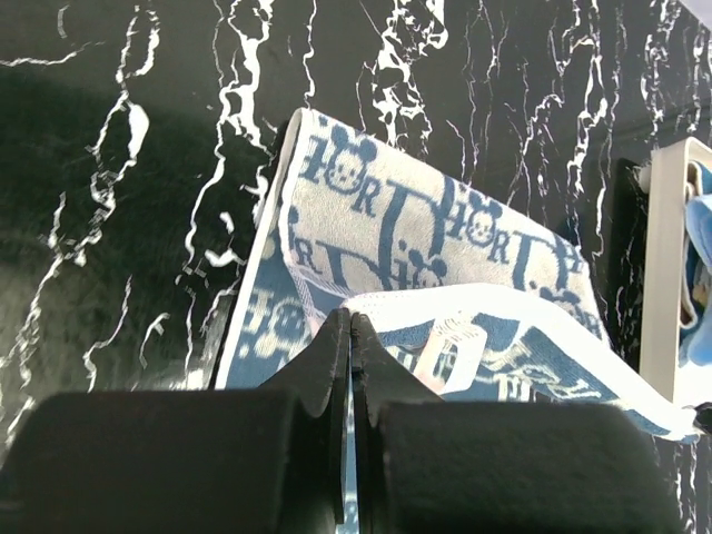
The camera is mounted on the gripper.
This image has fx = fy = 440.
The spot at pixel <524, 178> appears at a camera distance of 36.9 cm.
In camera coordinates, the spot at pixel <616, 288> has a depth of 43.9 cm.
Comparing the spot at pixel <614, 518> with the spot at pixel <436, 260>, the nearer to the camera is the spot at pixel <614, 518>.
